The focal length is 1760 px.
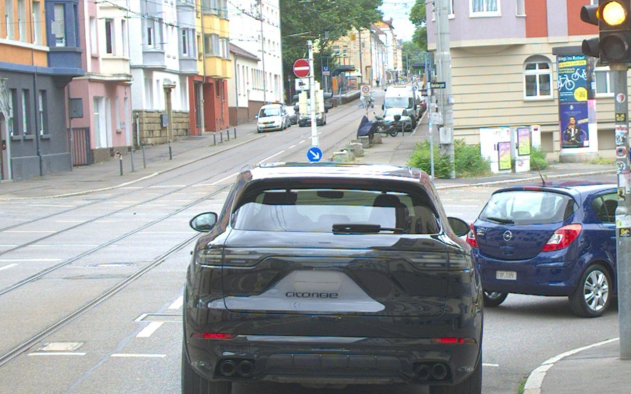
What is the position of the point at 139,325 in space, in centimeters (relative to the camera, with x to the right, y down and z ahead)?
(-176, 128, 1766)

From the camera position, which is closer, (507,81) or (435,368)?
(435,368)

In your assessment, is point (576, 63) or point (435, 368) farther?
point (576, 63)

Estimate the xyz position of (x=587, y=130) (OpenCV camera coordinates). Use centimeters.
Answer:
(983, -240, 6353)

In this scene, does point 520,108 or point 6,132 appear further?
point 520,108

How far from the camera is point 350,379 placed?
10636mm

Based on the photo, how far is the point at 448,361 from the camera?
10510 mm

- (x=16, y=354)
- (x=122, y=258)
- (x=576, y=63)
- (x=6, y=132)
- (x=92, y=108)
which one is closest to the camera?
(x=16, y=354)

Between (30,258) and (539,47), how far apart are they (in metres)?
42.3

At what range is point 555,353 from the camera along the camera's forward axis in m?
16.1

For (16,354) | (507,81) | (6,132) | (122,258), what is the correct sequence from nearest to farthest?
1. (16,354)
2. (122,258)
3. (6,132)
4. (507,81)

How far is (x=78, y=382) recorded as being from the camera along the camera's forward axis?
43.3 ft

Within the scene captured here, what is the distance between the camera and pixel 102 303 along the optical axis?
20363 millimetres

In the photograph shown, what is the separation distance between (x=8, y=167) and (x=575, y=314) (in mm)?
45836

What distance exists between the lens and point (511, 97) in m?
67.9

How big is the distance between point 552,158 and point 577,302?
40.0m

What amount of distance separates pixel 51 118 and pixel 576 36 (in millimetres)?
20893

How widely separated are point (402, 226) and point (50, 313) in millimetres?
9185

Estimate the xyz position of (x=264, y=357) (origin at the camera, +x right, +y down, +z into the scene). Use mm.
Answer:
(-304, 958, 10531)

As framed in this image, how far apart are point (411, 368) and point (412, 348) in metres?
0.12

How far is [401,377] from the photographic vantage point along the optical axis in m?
10.5

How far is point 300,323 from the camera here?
10485mm

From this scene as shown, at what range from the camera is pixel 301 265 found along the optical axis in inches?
418
